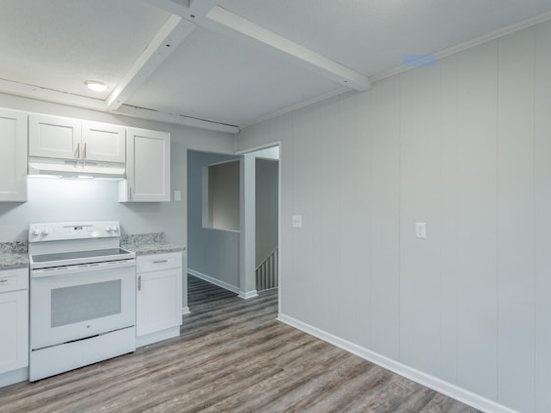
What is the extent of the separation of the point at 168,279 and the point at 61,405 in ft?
4.17

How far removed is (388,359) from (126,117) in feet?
11.6

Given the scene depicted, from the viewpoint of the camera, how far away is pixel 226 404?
2.11m

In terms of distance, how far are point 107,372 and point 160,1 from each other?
2695 millimetres

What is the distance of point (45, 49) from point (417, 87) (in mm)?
2726

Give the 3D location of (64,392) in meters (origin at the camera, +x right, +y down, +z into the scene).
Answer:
(-1.55, 1.36, 2.22)

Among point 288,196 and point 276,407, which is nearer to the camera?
point 276,407

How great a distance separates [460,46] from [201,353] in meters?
3.20

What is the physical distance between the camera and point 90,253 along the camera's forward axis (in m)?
2.87

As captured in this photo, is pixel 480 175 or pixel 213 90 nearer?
pixel 480 175

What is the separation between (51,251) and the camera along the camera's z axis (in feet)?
9.36

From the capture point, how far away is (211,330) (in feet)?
10.9

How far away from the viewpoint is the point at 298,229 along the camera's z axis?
11.3ft

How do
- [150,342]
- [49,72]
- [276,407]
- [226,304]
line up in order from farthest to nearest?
[226,304], [150,342], [49,72], [276,407]

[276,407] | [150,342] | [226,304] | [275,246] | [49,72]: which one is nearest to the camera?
[276,407]

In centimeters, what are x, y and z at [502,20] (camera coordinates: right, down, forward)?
(134, -110, 186)

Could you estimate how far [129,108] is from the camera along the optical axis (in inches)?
129

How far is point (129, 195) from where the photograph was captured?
3.17 metres

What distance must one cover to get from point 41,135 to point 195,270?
3615 millimetres

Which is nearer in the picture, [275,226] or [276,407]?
[276,407]

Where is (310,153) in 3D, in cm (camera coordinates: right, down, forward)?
(36, -56, 328)

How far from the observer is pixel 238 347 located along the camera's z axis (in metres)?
2.96

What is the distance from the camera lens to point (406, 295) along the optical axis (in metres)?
2.49
